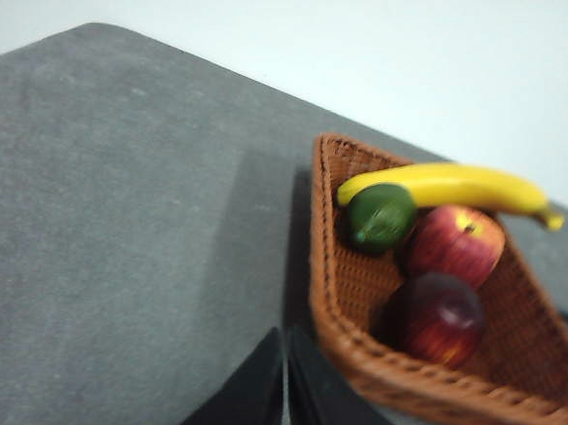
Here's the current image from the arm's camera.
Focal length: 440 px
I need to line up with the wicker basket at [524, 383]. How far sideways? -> My estimate is 0.16 meters right.
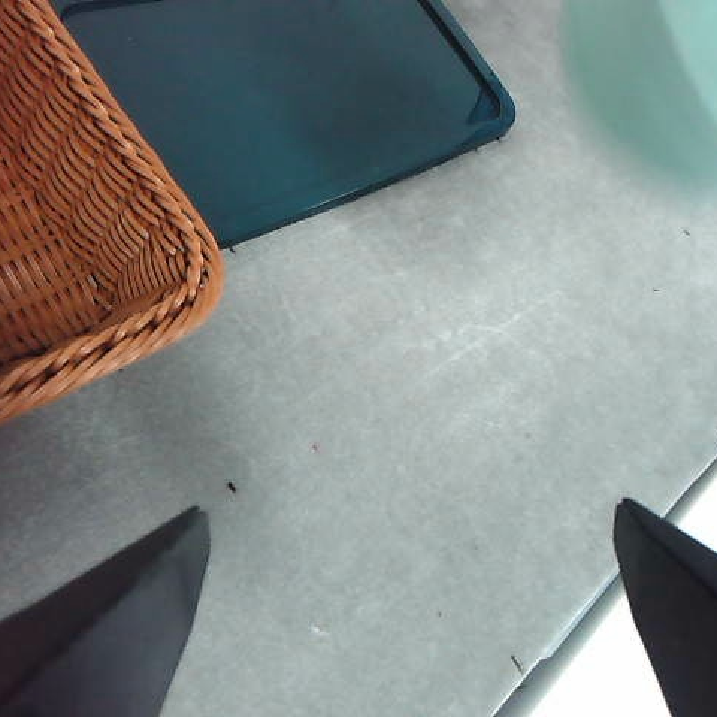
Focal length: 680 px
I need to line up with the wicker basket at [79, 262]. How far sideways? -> My estimate is 0.15 meters left.
